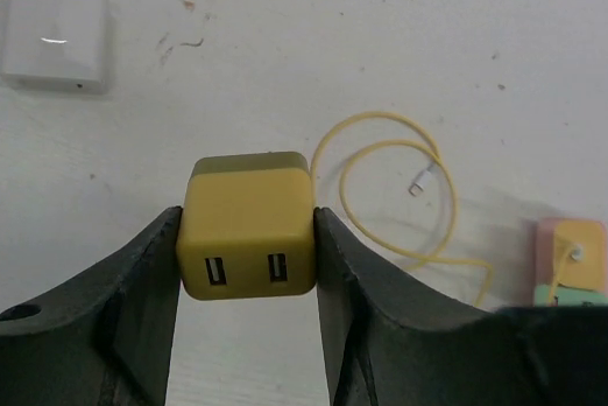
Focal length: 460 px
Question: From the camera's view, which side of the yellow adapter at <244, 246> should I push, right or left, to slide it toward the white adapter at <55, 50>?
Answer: Right.

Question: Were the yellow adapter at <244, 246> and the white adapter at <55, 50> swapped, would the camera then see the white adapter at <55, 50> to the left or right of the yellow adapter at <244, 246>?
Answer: Right.

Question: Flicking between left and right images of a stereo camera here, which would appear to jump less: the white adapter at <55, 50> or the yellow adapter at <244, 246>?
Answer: The white adapter.

